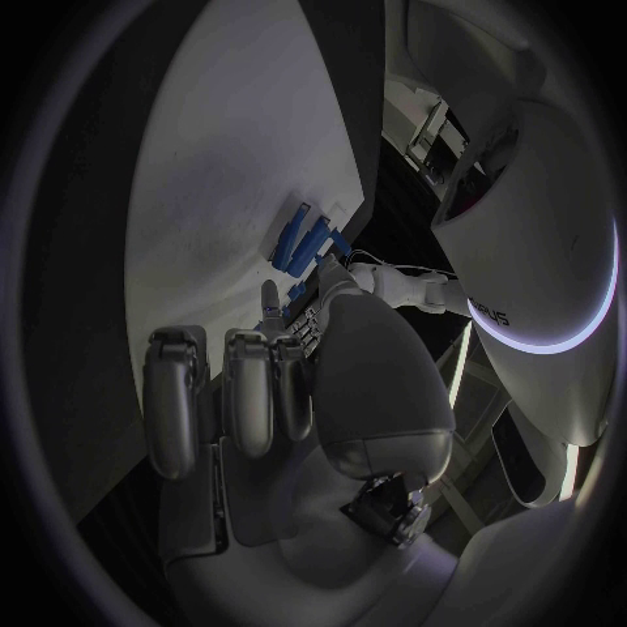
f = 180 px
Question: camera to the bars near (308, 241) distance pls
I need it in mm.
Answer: The bars near (308, 241) sits about 182 millimetres away.

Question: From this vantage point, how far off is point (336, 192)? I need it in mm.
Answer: 210 millimetres, roughly.

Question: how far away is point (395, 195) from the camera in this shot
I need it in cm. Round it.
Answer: The depth is 106 centimetres.

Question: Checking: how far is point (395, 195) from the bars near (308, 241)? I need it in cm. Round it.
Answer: 123 centimetres or so.

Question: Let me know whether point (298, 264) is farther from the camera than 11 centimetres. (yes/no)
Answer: Yes

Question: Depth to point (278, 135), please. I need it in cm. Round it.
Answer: The camera is 8 centimetres from point (278, 135).

